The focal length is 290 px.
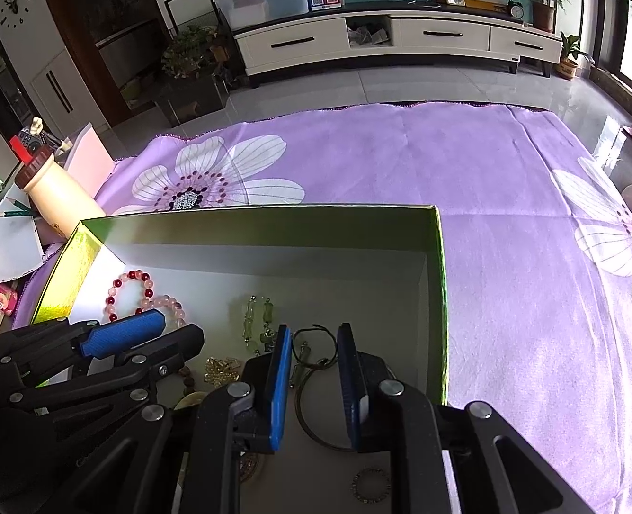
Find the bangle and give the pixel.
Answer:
(316,420)

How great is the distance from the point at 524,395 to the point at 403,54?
1.746 m

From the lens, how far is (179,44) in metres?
1.254

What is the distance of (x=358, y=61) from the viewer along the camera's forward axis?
138.2 cm

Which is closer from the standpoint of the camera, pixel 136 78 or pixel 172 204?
pixel 172 204

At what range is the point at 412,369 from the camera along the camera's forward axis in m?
0.153

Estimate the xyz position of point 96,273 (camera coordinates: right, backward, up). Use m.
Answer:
(-0.203, -0.214, -0.015)

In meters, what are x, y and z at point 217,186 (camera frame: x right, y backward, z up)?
(-0.104, -0.291, 0.075)

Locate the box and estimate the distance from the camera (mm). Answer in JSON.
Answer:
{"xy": [439, 283], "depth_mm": 111}

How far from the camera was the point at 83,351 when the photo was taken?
115 mm

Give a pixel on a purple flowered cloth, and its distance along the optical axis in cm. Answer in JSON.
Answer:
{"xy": [510, 216], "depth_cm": 20.1}

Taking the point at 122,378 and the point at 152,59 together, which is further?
the point at 152,59

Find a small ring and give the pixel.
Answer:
[369,484]

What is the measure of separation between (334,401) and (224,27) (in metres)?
1.863

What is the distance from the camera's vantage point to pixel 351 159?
27.3 cm

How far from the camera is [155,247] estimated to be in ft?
0.674

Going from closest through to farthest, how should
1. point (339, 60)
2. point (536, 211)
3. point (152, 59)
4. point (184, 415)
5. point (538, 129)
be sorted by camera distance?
point (184, 415)
point (536, 211)
point (538, 129)
point (339, 60)
point (152, 59)

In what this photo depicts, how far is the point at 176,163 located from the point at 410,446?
0.394 m

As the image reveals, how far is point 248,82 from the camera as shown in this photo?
1.514 meters

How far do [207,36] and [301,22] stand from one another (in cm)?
57.6

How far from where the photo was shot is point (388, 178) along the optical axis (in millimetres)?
250
